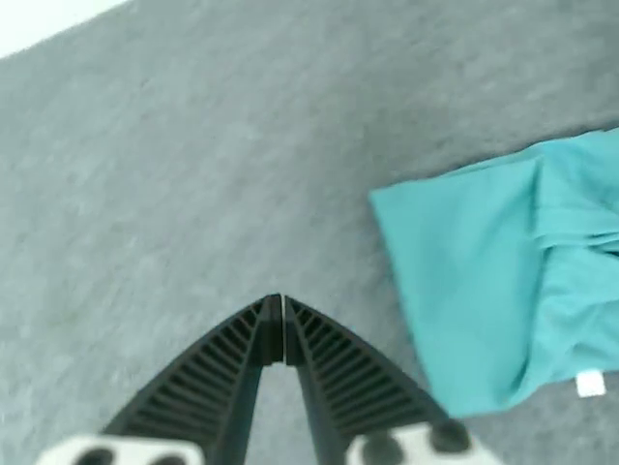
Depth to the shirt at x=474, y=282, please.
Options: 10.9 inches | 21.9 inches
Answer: 10.9 inches
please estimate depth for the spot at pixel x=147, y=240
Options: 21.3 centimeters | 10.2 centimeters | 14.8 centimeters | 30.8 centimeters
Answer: 30.8 centimeters
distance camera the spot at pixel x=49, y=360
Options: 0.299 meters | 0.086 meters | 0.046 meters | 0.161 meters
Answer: 0.299 meters
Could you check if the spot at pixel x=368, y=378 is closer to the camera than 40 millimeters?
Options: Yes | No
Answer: No
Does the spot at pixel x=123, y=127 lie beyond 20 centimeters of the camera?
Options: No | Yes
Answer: Yes
